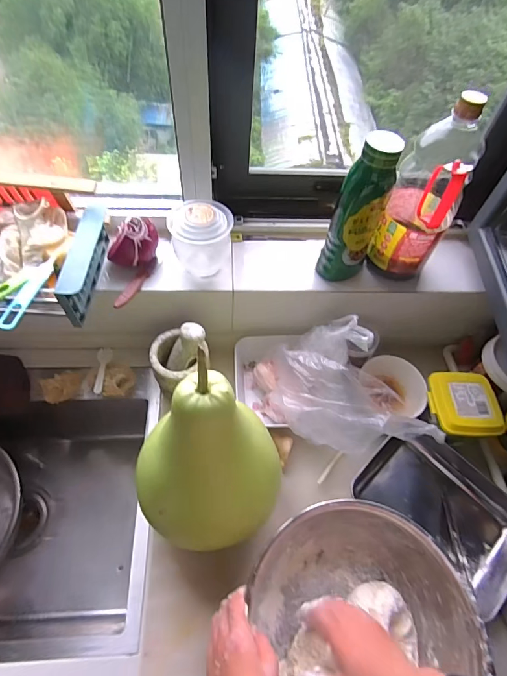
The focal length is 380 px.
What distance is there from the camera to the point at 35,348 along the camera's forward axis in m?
0.767

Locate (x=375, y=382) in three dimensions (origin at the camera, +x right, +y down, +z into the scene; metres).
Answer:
(0.219, 0.080, 0.677)

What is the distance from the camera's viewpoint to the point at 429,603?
54.8cm

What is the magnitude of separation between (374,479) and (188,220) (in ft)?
1.838

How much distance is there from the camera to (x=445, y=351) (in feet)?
2.716

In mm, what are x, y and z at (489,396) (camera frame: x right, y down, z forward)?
(420, 105, 672)

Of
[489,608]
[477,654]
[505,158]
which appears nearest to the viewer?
[477,654]

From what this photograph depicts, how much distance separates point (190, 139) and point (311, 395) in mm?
440

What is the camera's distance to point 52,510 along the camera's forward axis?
0.794 m

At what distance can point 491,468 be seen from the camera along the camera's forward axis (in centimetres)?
69.9

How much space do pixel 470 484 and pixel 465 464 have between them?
1.41 inches

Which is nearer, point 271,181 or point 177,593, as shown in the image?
point 177,593

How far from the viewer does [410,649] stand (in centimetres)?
50.9

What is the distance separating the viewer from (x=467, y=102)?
484mm

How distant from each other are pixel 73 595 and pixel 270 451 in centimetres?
52.4

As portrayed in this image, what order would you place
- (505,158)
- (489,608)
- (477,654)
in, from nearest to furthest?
1. (477,654)
2. (489,608)
3. (505,158)

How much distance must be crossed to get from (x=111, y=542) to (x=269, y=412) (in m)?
0.411

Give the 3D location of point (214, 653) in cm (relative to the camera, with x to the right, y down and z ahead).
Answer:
(-4.5, 36.4, 43.5)

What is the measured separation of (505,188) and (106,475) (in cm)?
91.0

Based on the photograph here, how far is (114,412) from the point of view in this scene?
1.418m

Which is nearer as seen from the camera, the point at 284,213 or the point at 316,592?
the point at 316,592

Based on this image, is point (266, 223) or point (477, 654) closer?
point (477, 654)

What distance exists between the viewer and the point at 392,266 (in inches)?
26.64
